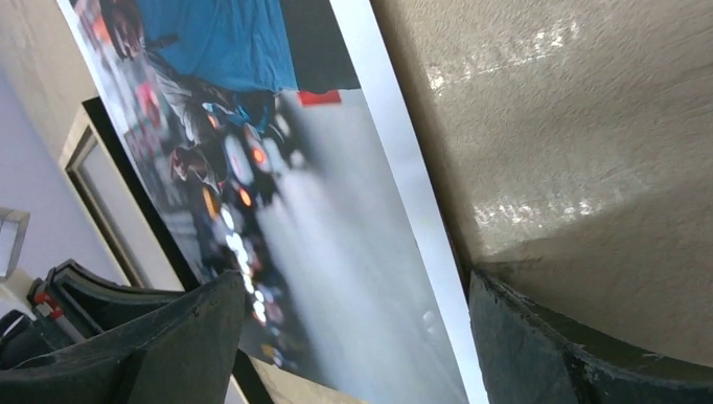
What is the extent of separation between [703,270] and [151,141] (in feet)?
0.985

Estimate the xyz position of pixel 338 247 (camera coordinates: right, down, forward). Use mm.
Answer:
(-8, 19, 193)

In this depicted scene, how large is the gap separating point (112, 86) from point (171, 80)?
108mm

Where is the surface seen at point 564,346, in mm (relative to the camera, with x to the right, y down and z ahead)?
(38, 26, 81)

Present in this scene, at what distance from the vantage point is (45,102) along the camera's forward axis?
0.603 m

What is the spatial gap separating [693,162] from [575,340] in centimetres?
4.2

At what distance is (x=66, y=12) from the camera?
32.6cm

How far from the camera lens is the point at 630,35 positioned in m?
0.086

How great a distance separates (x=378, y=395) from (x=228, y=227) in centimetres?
12.7

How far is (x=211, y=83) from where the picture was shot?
0.209 meters

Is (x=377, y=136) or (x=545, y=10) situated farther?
(x=377, y=136)

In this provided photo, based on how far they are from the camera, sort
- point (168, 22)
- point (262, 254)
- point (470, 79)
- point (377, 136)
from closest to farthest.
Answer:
point (470, 79) < point (377, 136) < point (168, 22) < point (262, 254)

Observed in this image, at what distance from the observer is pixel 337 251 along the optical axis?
19.4cm

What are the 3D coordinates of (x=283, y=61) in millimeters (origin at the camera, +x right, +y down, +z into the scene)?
(-26, -50, 162)

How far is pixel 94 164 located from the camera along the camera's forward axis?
53.6 centimetres

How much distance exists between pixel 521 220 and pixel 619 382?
0.067 m

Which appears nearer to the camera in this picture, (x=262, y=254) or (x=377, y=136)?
(x=377, y=136)

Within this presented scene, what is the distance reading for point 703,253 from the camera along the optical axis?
95 millimetres

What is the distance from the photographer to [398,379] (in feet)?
0.688

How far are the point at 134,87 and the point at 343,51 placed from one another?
20.1 cm

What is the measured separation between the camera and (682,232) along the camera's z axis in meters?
0.096

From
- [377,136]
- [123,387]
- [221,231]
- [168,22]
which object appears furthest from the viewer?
[221,231]
